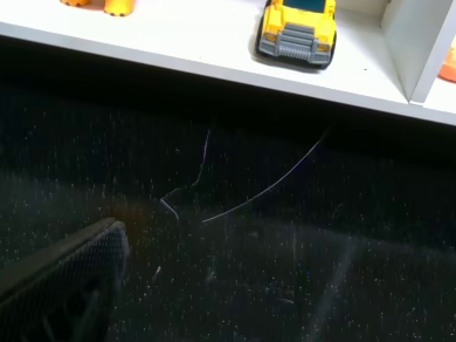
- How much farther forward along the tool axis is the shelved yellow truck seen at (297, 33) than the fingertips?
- 21.2 centimeters
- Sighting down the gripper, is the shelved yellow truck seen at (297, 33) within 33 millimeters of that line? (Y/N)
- Y
